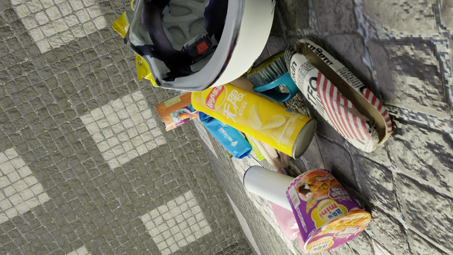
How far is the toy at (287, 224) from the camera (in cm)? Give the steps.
Edge pixels: (271, 202), (305, 252)
Real size across the view: about 14.6 cm
Size in the image = sqrt((305 - 271)^2 + (252 - 202)^2) = 60 px
Focal length: about 320 px
Distance = focal length * real size / size in the image = 320 * 14.6 / 60 = 77.9 cm
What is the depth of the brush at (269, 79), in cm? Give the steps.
Edge pixels: (264, 59), (285, 101)
Real size across the view: about 7.4 cm
Size in the image = sqrt((285 - 264)^2 + (101 - 59)^2) = 47 px
Distance = focal length * real size / size in the image = 320 * 7.4 / 47 = 50.4 cm
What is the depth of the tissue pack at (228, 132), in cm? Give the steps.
Edge pixels: (200, 111), (243, 157)
Real size across the view: about 14.4 cm
Size in the image = sqrt((243 - 200)^2 + (157 - 111)^2) = 63 px
Distance = focal length * real size / size in the image = 320 * 14.4 / 63 = 73.1 cm
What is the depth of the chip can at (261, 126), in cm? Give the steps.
Edge pixels: (192, 92), (308, 146)
Real size across the view: about 21.6 cm
Size in the image = sqrt((308 - 192)^2 + (146 - 92)^2) = 128 px
Distance = focal length * real size / size in the image = 320 * 21.6 / 128 = 54.0 cm
